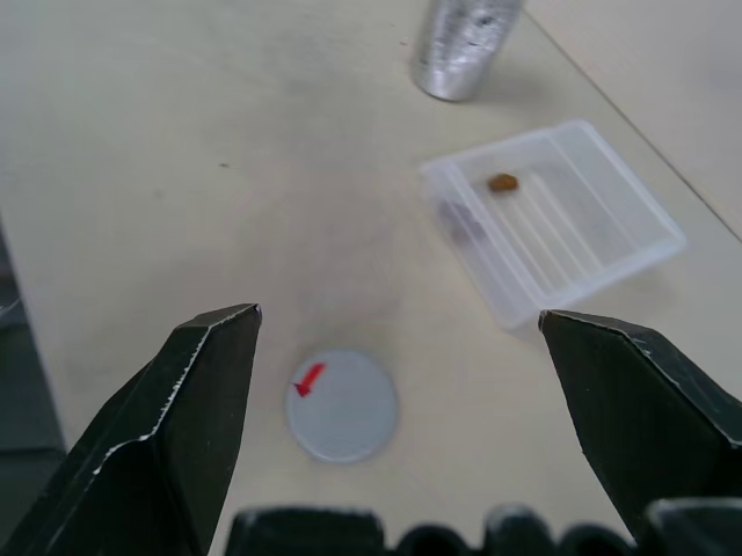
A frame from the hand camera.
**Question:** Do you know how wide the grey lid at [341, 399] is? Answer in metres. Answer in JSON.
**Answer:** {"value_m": 0.052}

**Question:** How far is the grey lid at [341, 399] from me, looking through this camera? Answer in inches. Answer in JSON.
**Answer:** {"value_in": 8.4}

